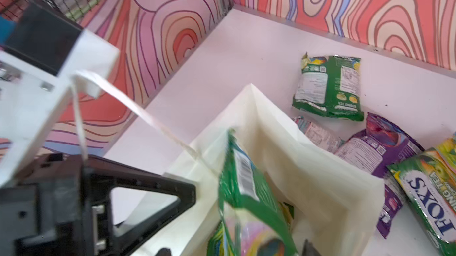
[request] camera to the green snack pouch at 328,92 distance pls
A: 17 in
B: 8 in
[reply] A: 17 in
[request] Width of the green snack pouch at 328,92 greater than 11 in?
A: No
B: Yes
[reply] A: No
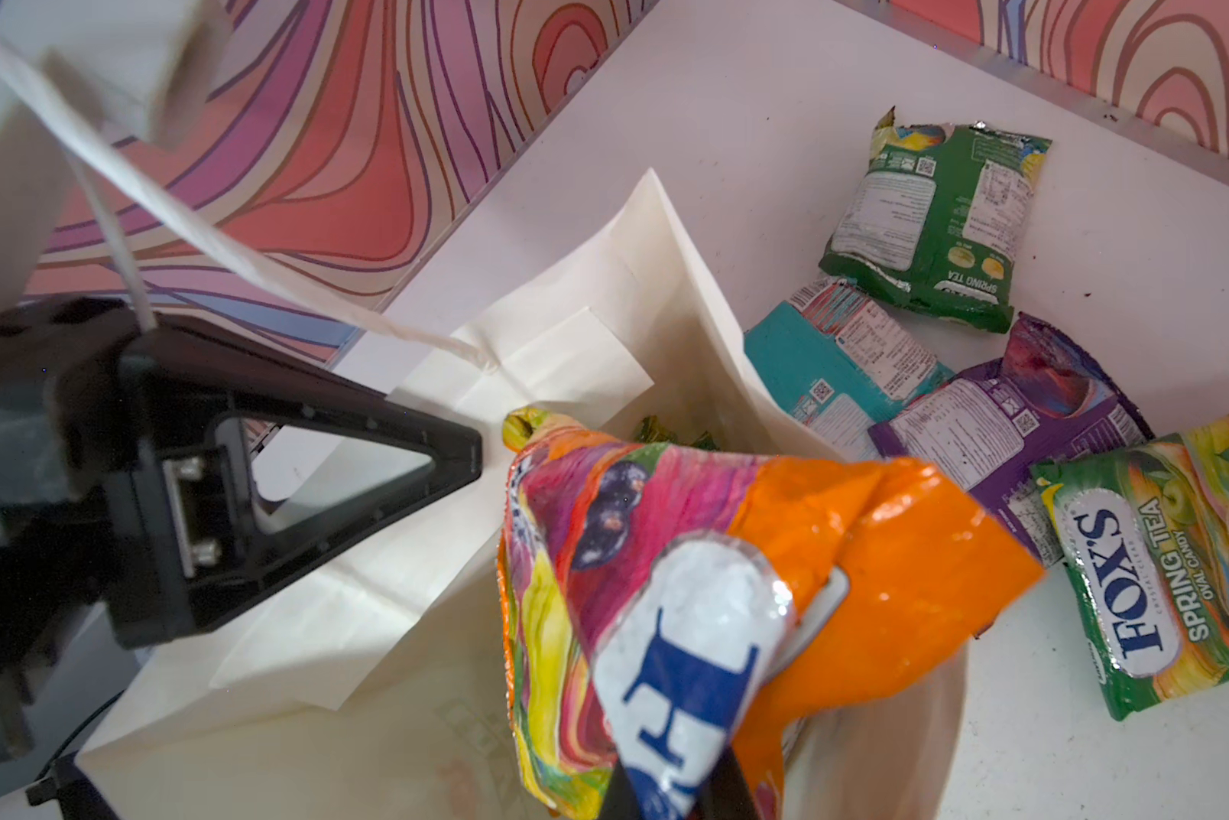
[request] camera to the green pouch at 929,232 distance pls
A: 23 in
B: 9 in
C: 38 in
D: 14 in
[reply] D: 14 in
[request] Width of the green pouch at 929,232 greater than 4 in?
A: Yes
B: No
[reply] A: Yes
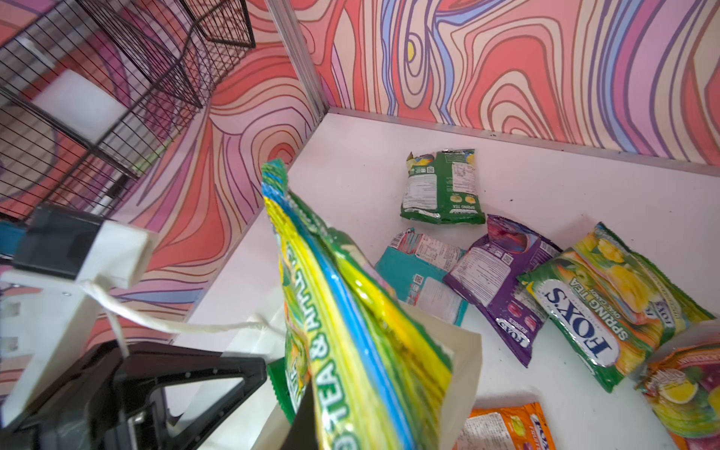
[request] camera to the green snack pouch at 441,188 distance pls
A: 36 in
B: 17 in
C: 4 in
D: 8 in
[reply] B: 17 in
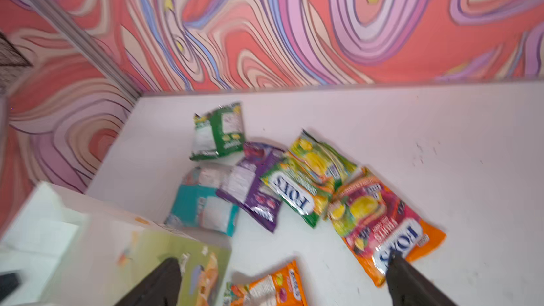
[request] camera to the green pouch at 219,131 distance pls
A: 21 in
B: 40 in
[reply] A: 21 in
